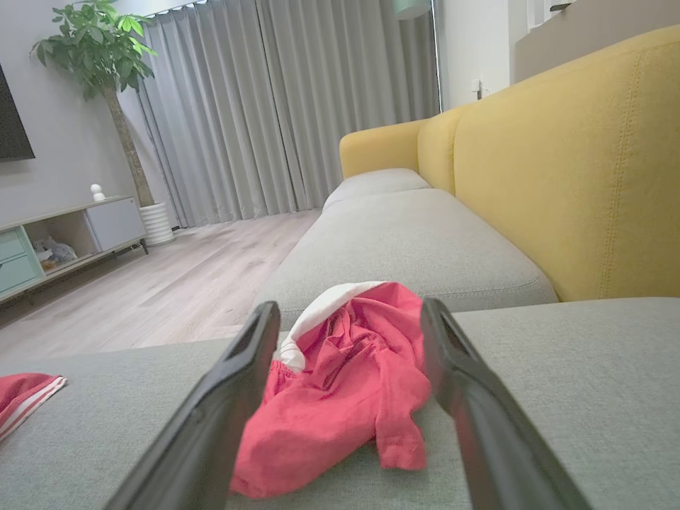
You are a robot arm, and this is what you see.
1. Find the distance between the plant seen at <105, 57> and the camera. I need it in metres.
2.82
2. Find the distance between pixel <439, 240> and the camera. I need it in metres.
0.74
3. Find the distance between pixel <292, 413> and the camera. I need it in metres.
0.22
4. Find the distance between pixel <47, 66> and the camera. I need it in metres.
2.63
